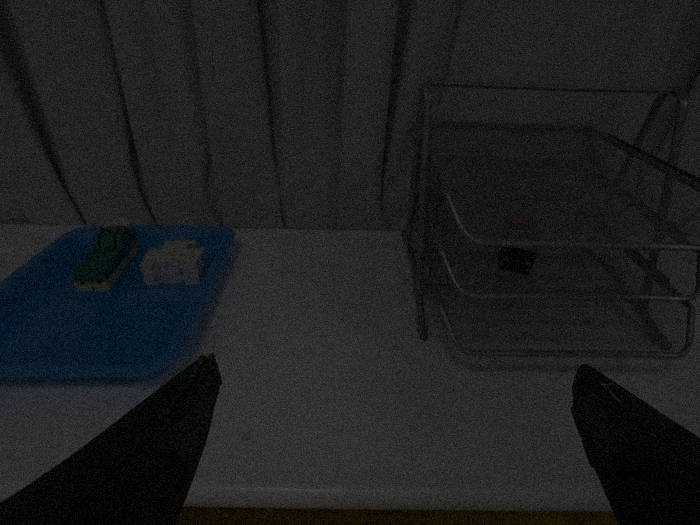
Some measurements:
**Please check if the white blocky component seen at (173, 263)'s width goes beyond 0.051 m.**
yes

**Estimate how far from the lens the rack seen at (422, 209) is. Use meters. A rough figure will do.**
Its depth is about 0.50 m.

